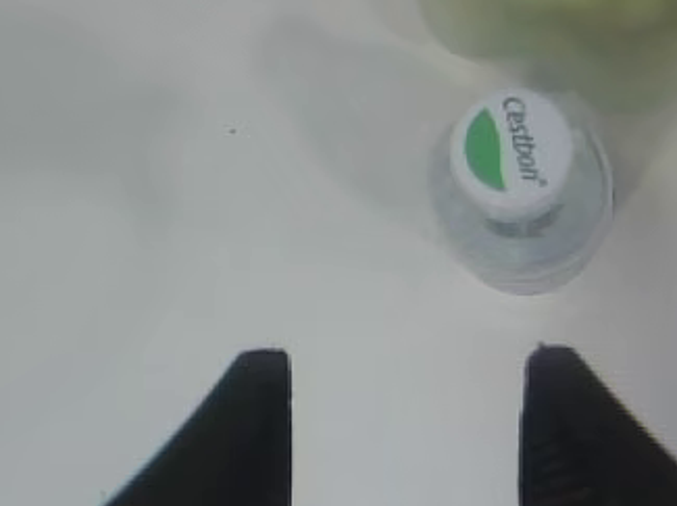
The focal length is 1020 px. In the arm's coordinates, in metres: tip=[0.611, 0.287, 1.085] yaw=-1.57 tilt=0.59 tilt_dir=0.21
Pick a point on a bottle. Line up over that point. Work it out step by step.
Bottle: pixel (519, 175)
Where the gripper would land: (495, 386)
Error right in the picture: about 0.013 m
Error up in the picture: about 0.054 m
Picture right, in the arm's axes = (cos(yaw), sin(yaw)) = (cos(-1.57), sin(-1.57)) = (0.001, -1.000)
Picture up, in the arm's axes = (-sin(yaw), cos(yaw)) = (1.000, 0.001)
Move = error right * picture right + error up * picture up = 0.013 * (0.001, -1.000) + 0.054 * (1.000, 0.001) = (0.054, -0.013) m
Goal = tip + move = (0.611, 0.287) + (0.054, -0.013) = (0.665, 0.274) m
Distance to move = sqrt(0.054^2 + (-0.013)^2) = 0.056 m
Lined up before the move (within 0.02 m)? 0.056 >= 0.02, so no
